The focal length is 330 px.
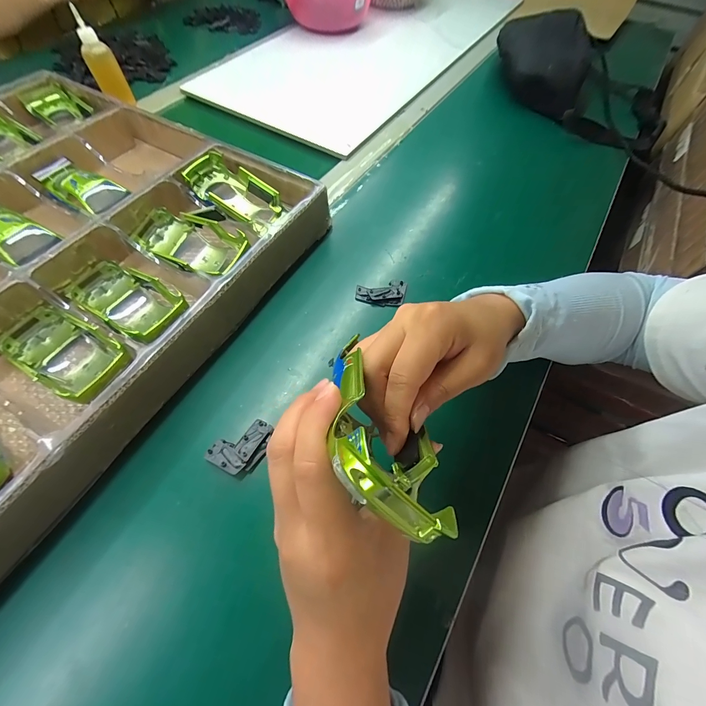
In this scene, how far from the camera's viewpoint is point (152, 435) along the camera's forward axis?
0.883 ft

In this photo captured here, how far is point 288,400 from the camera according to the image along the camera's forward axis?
28.7 centimetres

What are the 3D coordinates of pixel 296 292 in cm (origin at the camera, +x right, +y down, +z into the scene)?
(-5.8, -6.3, 33.7)

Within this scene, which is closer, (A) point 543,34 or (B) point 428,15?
(A) point 543,34

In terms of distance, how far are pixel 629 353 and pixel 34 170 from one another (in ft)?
2.050

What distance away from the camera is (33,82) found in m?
0.434

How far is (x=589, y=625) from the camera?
0.674 ft

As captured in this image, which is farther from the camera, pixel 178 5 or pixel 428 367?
pixel 178 5

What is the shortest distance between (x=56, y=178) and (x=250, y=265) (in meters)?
0.266

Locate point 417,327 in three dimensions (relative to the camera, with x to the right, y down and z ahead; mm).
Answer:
(33, -13, 169)

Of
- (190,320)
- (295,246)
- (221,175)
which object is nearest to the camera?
(190,320)

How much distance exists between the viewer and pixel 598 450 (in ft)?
0.997

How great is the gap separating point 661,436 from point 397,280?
0.258 m

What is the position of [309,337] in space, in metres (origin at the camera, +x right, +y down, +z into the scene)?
(-0.042, -0.015, 0.317)

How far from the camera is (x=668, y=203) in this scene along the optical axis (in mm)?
494

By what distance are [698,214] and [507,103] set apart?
0.381 m

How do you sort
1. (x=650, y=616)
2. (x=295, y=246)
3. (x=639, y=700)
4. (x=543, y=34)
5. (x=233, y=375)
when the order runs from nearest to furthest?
(x=639, y=700) → (x=650, y=616) → (x=233, y=375) → (x=295, y=246) → (x=543, y=34)

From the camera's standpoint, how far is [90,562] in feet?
0.759

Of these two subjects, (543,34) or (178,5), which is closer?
(543,34)

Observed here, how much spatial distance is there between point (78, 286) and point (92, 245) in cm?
4.1

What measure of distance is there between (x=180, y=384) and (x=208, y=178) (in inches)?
9.67

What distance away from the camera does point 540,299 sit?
0.770ft

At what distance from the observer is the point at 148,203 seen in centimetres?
33.7
